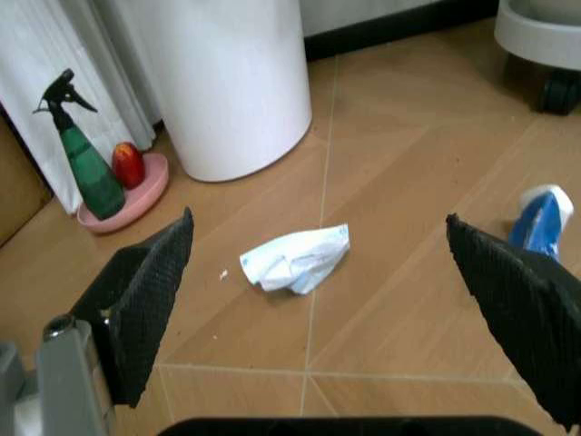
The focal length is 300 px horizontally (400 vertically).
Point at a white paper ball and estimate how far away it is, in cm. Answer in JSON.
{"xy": [295, 259], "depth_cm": 42.4}
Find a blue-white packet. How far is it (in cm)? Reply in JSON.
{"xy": [543, 222], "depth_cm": 32.3}
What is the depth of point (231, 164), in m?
0.626
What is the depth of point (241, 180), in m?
0.643
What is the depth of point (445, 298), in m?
0.364
